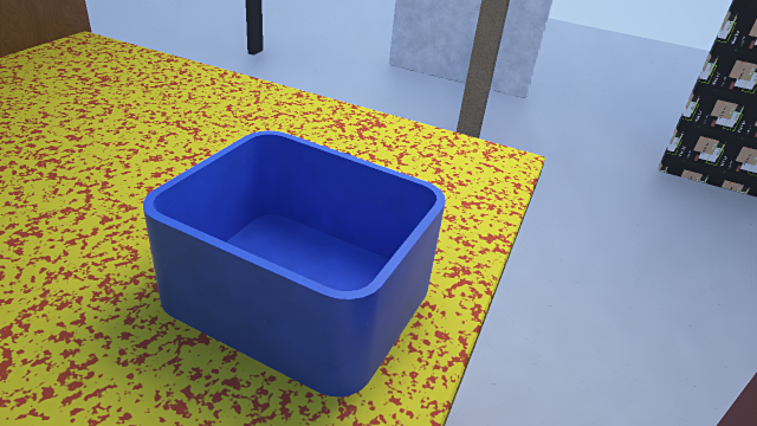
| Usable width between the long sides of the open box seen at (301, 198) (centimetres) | 14.6 centimeters |
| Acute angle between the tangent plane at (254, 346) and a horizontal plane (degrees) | 90 degrees |
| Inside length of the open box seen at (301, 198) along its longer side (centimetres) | 17.8 centimeters |
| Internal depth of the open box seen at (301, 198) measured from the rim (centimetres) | 9.0 centimeters |
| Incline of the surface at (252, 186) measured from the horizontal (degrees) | 90 degrees |
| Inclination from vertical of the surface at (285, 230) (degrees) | 90 degrees |
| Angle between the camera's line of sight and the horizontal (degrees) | 35 degrees |
